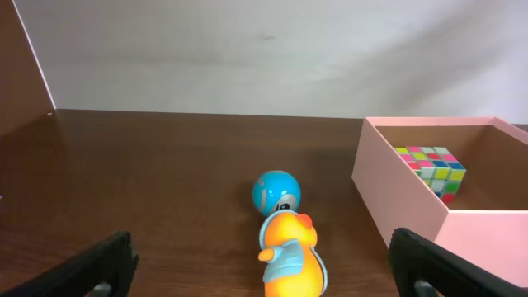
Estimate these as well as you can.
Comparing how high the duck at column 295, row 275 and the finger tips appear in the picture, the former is lower.
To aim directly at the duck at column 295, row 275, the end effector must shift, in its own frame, down.
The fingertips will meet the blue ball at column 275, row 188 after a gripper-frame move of 0.5 inches right, 4.2 inches down and 7.5 inches forward.
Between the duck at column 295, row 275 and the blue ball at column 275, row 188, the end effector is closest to the duck.
